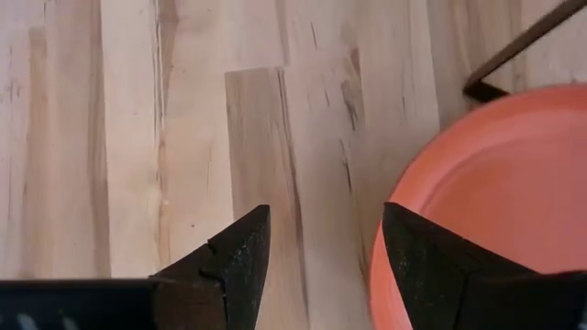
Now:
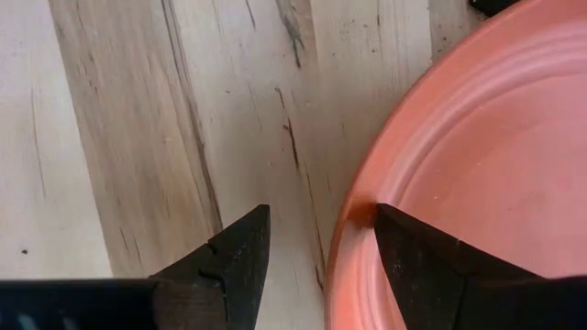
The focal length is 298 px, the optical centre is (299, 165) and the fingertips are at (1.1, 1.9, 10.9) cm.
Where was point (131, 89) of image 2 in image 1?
[259, 138]
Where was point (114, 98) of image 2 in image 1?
[250, 144]
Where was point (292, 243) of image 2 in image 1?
[347, 254]
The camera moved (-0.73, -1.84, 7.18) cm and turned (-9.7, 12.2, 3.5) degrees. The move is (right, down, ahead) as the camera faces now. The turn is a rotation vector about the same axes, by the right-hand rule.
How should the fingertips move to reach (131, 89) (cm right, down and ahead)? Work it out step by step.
In image 1: (259, 138)
Lens distortion: small
Corrected for the turn = (259, 138) rotated by (9.7, -12.2, -3.5) degrees = (186, 87)
Disparity in x = 186 - 131 = 55 px
Pixels from centre = 186 - 299 = -113 px
Depth = (focal length * move right - pixels from centre * move ahead) / disparity = (298 * (-0.73) - (-113) * 7.18) / 55 = (-217.54 - (-811.34)) / 55 = 593.8 / 55 = 10.8 cm
Right of the camera = (x - centre x) * depth / focal length = (131 - 299) * 10.8 / 298 = -6.1 cm
Down from the camera = (y - centre y) * depth / focal length = (89 - 165) * 10.8 / 298 = -2.8 cm
Offset = (right, down, depth) - fingertips = (-6.1, -2.8, 10.8) - (1.1, 1.9, 10.9) = (-7.2, -4.7, -0.1) cm
If I closed now, would that point be between the fingertips? no
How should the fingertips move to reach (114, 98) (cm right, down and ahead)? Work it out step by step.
In image 1: (250, 144)
Lens distortion: small
Corrected for the turn = (250, 144) rotated by (9.7, -12.2, -3.5) degrees = (176, 94)
Disparity in x = 176 - 114 = 62 px
Pixels from centre = 176 - 299 = -123 px
Depth = (focal length * move right - pixels from centre * move ahead) / disparity = (298 * (-0.73) - (-123) * 7.18) / 62 = (-217.54 - (-883.14)) / 62 = 665.6 / 62 = 10.7 cm
Right of the camera = (x - centre x) * depth / focal length = (114 - 299) * 10.7 / 298 = -6.6 cm
Down from the camera = (y - centre y) * depth / focal length = (98 - 165) * 10.7 / 298 = -2.4 cm
Offset = (right, down, depth) - fingertips = (-6.6, -2.4, 10.7) - (1.1, 1.9, 10.9) = (-7.7, -4.3, -0.2) cm
If I closed now, would that point be between the fingertips? no
